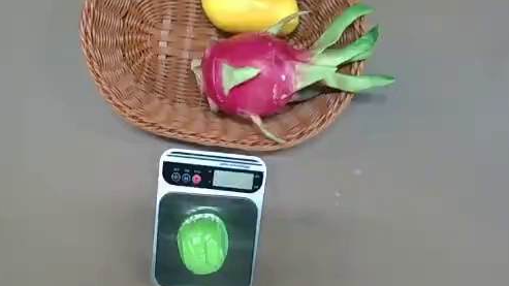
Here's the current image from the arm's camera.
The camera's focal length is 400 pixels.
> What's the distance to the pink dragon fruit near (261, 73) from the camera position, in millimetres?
428
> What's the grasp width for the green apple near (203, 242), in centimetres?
6.5
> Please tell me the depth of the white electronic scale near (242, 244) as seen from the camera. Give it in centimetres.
56.5
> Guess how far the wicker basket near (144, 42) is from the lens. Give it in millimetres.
537
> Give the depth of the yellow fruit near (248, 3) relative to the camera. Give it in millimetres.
468
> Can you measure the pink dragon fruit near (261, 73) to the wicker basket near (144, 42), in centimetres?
19.4
